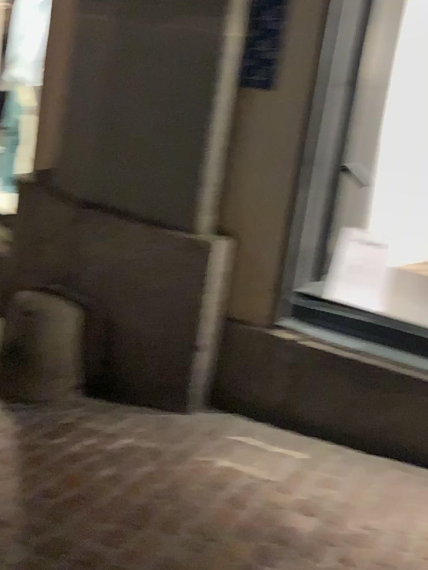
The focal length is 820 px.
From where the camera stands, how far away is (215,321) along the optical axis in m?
3.32

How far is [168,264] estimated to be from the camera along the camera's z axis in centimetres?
335

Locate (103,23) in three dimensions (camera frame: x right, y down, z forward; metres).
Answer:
(-0.44, -1.04, 3.20)

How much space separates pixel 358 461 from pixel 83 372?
114 cm

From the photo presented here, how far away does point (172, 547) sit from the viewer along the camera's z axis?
2432 millimetres

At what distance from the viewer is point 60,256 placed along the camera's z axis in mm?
3528

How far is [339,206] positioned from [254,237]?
1.30m

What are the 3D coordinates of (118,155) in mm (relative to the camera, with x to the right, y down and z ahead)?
(-381, -516, 3241)

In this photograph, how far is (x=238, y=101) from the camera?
3.12 meters

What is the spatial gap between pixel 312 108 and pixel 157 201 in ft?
2.35

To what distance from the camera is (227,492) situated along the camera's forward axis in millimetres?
2738

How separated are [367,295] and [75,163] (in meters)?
1.35

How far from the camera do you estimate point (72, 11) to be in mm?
3227

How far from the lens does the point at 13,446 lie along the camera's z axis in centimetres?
291

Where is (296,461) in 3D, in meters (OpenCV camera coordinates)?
(0.29, 0.62, 3.00)

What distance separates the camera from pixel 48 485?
8.76ft
